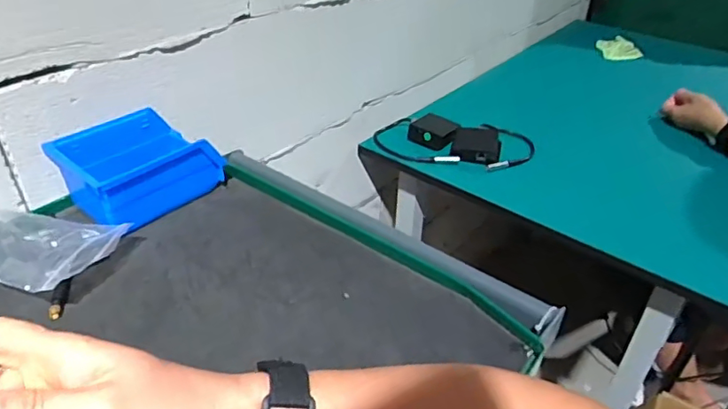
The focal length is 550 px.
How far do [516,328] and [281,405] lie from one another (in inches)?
8.94

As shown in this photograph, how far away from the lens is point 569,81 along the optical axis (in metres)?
1.224

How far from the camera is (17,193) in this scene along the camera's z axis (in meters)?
0.534

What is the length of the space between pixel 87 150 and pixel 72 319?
18.9 cm

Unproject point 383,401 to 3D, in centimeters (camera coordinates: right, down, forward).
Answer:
(1.0, 10.6, 29.6)

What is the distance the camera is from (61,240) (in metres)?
0.495

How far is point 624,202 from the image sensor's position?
1.070 metres

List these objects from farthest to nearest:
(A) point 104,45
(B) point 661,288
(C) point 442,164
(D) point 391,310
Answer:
(C) point 442,164 → (B) point 661,288 → (A) point 104,45 → (D) point 391,310

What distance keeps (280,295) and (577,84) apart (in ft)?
3.190

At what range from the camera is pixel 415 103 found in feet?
4.856

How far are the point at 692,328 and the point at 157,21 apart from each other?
4.230 feet

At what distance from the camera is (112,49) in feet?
1.825

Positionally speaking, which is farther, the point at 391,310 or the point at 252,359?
the point at 391,310

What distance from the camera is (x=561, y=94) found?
1.208m

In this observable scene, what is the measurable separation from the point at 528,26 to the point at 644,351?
89.0 centimetres

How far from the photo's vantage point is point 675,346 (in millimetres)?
1158

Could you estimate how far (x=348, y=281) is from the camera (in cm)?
48.8

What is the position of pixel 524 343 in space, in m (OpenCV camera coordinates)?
(0.127, 0.110, 0.435)

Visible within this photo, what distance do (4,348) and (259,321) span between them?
201mm

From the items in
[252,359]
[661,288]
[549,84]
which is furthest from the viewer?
[549,84]

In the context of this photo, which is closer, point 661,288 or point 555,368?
point 661,288

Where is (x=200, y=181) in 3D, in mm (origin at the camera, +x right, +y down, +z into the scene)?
(-173, -24, 582)

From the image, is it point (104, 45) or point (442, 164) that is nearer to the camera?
point (104, 45)
